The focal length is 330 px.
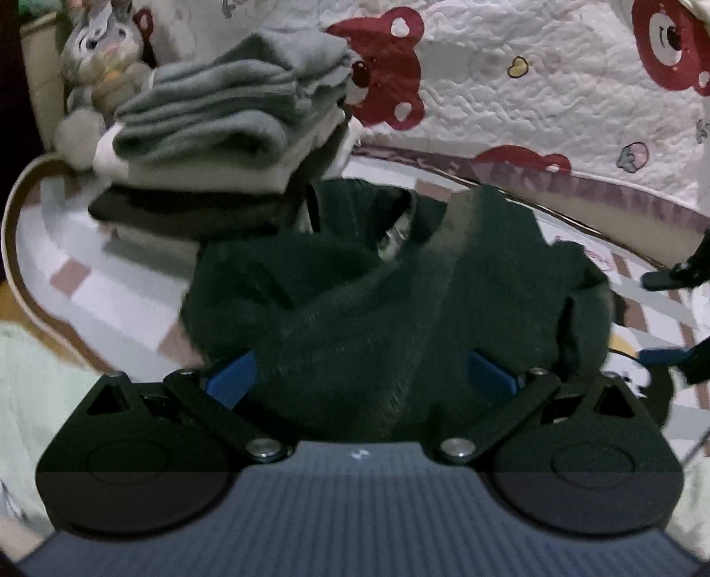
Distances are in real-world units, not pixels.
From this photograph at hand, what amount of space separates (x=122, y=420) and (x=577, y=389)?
12.4 centimetres

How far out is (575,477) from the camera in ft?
0.147

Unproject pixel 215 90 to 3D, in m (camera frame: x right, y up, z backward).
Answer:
(-0.130, 0.173, -0.246)

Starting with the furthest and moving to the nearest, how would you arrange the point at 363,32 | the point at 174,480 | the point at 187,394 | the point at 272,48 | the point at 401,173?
1. the point at 401,173
2. the point at 363,32
3. the point at 272,48
4. the point at 187,394
5. the point at 174,480

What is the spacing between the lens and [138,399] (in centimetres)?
7.3

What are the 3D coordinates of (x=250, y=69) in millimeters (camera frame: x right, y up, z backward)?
(-95, 184, -237)

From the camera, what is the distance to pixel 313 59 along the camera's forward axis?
11.49 inches

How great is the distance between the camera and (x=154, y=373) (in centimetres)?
30.2

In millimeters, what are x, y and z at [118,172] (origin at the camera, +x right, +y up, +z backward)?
(-275, 123, -292)

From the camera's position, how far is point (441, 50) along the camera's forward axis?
434mm

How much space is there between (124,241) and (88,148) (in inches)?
8.22

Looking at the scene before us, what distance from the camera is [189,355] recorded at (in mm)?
325

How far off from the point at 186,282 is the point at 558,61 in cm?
65.3

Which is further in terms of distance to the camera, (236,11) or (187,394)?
(236,11)

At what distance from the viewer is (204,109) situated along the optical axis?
245mm

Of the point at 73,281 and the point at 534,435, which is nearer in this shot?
the point at 534,435

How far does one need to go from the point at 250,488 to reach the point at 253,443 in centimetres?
1.4

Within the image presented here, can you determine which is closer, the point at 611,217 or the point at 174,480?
the point at 174,480

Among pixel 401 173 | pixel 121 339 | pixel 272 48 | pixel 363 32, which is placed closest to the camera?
pixel 272 48

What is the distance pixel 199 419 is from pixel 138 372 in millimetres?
313

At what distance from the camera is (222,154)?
271 millimetres

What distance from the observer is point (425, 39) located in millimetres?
429

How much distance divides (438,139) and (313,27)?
12.21 inches
